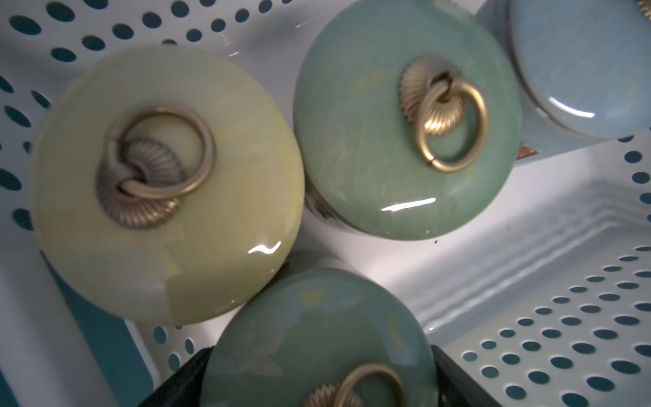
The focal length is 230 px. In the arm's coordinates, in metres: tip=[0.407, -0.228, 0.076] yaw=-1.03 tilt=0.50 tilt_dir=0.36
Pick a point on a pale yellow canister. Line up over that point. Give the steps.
Pale yellow canister: pixel (166, 182)
Where the gripper would land: (321, 349)
Offset right in the image ≈ -0.043 m
Offset up in the image ≈ 0.058 m
Image right, in the arm's axes = (cos(yaw), sin(yaw)) = (cos(-1.03), sin(-1.03)) = (0.515, -0.857)
Image up, in the arm's axes = (-sin(yaw), cos(yaw)) = (0.857, 0.515)
Move = offset right × image right + offset up × image up = -0.043 × (0.515, -0.857) + 0.058 × (0.857, 0.515) = (0.028, 0.067) m
Target = tip + move = (0.407, -0.228) + (0.028, 0.067) = (0.435, -0.161) m
Length of the move = √(0.028² + 0.067²) = 0.073 m
Lined up before moving (within 0.02 m)? 0.073 ≥ 0.02, so no
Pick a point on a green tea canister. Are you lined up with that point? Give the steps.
Green tea canister: pixel (317, 338)
Where the gripper would land: (321, 349)
Offset right in the image ≈ -0.004 m
Offset up in the image ≈ 0.017 m
Image right, in the arm's axes = (cos(yaw), sin(yaw)) = (cos(-1.03), sin(-1.03)) = (0.515, -0.857)
Image up, in the arm's axes = (-sin(yaw), cos(yaw)) = (0.857, 0.515)
Move = offset right × image right + offset up × image up = -0.004 × (0.515, -0.857) + 0.017 × (0.857, 0.515) = (0.013, 0.012) m
Target = tip + move = (0.407, -0.228) + (0.013, 0.012) = (0.420, -0.216) m
Length of the move = √(0.013² + 0.012²) = 0.018 m
Lined up (within 0.02 m)? 0.018 < 0.02, so yes
